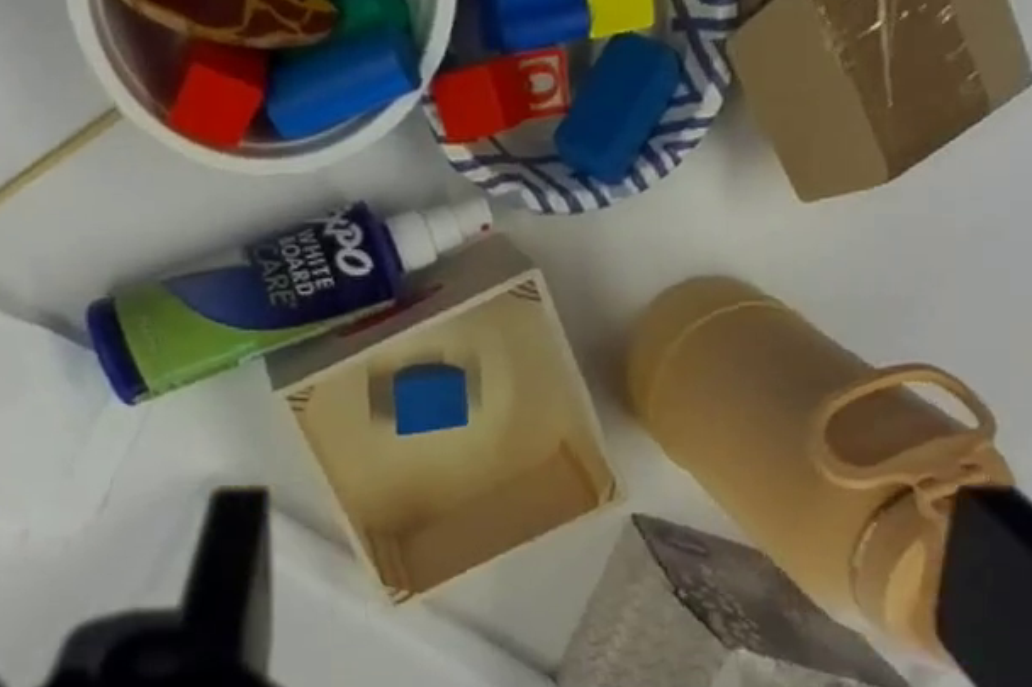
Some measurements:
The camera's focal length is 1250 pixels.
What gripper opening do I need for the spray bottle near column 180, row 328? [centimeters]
5.0 cm

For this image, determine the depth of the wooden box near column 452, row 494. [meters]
0.666 m

